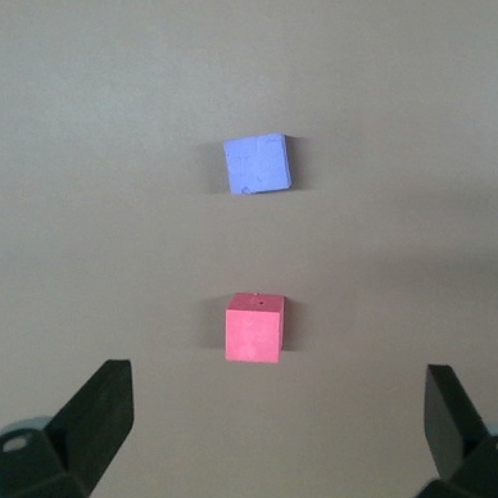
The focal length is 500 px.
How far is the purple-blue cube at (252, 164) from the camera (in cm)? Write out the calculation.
Physical span ~ 6.4 cm
Endpoints: (227, 168), (287, 160)
Span in pixels = sqrt((287 - 227)**2 + (168 - 160)**2) = 61 px
Distance = focal length * physical span / span in pixels = 500 * 6.4 / 61 = 52.5 cm
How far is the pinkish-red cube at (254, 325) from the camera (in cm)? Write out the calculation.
Physical span ~ 7.6 cm
Endpoints: (253, 360), (255, 294)
Span in pixels = sqrt((255 - 253)**2 + (360 - 294)**2) = 66 px
Distance = focal length * physical span / span in pixels = 500 * 7.6 / 66 = 57.6 cm
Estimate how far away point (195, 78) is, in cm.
57.5
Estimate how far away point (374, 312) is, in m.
0.604
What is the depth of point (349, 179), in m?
0.585
